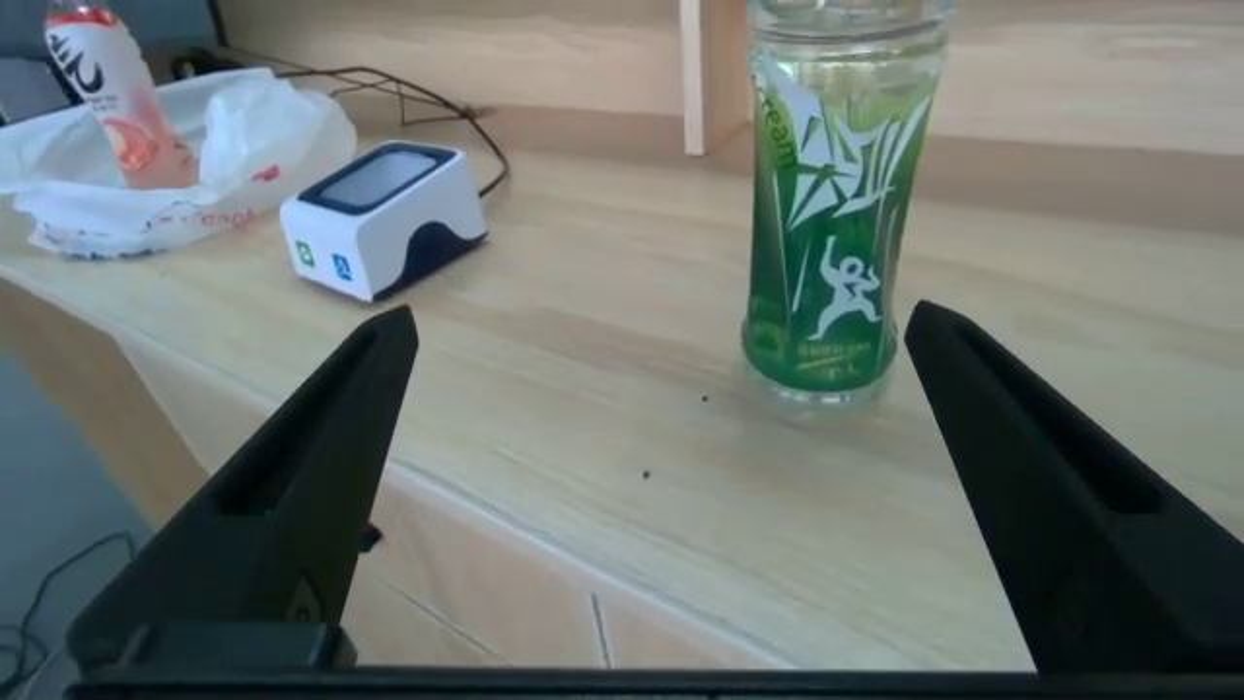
Operator: Pushing the white barcode scanner in a straight line until it touches the pink-labelled bottle near column 96, row 69: which way does the white barcode scanner travel in the camera's view, right or left?
Robot: left
Operator: To crop the pink-labelled bottle near column 96, row 69 out of the photo while keeping the white barcode scanner, which edge should you trim from: bottom or top?
Robot: top
Operator: Sweeping a vertical line from the image's left edge toward its right, would it reach the pink-labelled bottle near column 96, row 69 before the white barcode scanner?
Robot: yes
